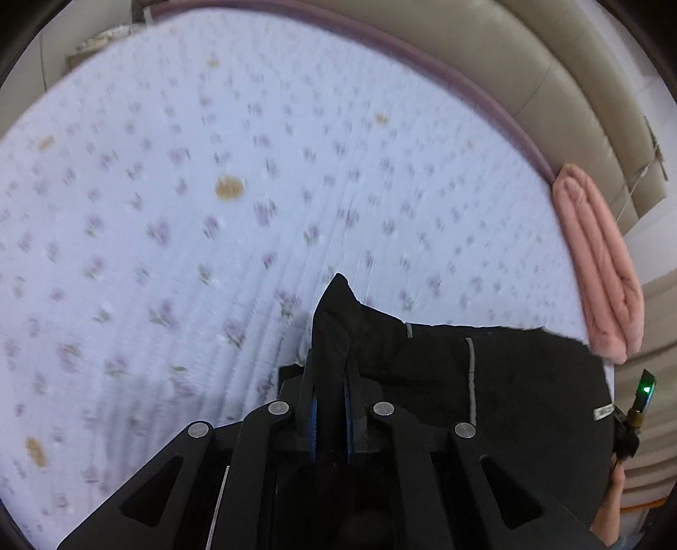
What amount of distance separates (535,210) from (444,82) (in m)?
0.386

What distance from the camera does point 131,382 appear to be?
0.104 m

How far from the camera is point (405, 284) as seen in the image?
197 millimetres

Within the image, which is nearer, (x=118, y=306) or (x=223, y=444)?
(x=223, y=444)

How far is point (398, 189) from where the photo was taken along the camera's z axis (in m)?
0.238

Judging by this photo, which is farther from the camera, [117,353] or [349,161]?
[349,161]

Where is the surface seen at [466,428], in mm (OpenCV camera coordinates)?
(40, 43, 63)

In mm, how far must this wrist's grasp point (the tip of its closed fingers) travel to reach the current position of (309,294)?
48

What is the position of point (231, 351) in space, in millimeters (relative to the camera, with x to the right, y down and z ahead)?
(-57, 35, 135)

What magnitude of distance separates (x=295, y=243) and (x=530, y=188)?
2.043ft

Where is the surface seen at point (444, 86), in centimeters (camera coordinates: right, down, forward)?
(28.3, -51.0, 46.5)

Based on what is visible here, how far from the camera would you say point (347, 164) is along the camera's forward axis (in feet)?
0.728

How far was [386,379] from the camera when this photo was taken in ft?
0.499

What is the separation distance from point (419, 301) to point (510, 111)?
2.325 feet

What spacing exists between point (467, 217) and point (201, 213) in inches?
10.85

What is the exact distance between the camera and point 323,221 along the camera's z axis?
18.9 cm

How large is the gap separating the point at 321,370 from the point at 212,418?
73 mm

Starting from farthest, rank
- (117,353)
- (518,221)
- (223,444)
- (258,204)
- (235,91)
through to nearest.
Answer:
(518,221)
(235,91)
(258,204)
(117,353)
(223,444)

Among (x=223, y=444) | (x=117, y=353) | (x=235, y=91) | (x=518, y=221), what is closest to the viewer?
(x=223, y=444)

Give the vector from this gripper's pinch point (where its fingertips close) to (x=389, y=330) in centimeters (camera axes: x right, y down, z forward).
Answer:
(3.7, -0.7, 3.5)

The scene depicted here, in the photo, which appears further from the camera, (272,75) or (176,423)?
(272,75)

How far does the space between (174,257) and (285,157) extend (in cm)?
12.4

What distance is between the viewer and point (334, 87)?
0.276 meters

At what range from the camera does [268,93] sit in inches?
8.82

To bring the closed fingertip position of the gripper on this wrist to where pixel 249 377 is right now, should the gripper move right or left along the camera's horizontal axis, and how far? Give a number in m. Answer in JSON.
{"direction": "left", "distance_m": 0.047}

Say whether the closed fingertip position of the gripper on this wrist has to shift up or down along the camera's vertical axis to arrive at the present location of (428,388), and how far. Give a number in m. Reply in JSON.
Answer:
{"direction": "down", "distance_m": 0.032}

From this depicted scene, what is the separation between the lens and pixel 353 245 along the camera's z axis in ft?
0.630
